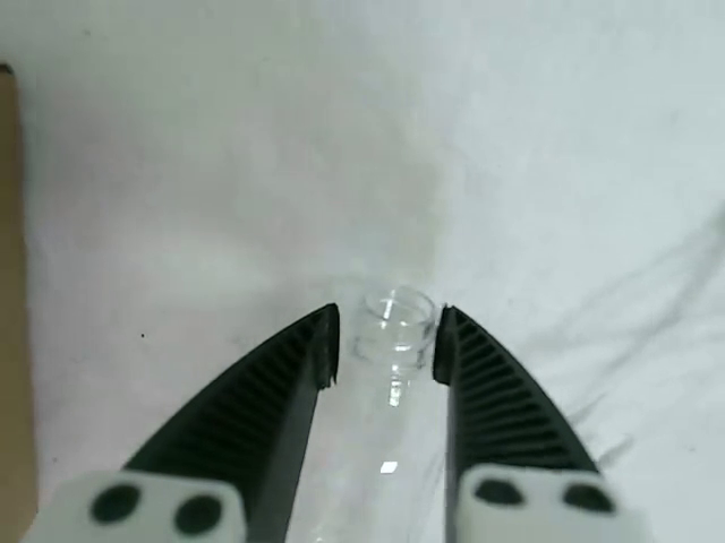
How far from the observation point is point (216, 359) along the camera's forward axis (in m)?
0.16

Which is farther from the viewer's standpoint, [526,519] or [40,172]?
[40,172]

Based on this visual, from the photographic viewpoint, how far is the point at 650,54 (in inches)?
4.61

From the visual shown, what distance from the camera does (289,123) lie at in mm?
127

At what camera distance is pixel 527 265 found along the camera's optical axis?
0.14m

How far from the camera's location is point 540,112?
0.12 meters

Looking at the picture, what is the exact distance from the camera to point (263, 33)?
4.65 inches

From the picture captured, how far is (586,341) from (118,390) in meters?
0.14

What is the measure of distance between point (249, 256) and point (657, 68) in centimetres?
11.1

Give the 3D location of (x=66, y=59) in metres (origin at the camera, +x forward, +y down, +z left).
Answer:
(0.122, -0.051, 0.073)

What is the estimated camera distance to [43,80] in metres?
0.12

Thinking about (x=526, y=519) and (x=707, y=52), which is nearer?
(x=526, y=519)

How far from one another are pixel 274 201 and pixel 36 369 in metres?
0.10

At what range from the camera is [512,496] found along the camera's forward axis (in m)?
0.08

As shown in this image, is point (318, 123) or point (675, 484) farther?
point (675, 484)

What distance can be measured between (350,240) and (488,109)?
0.05 m

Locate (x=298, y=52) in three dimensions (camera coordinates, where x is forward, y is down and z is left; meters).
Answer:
(0.120, -0.051, 0.017)
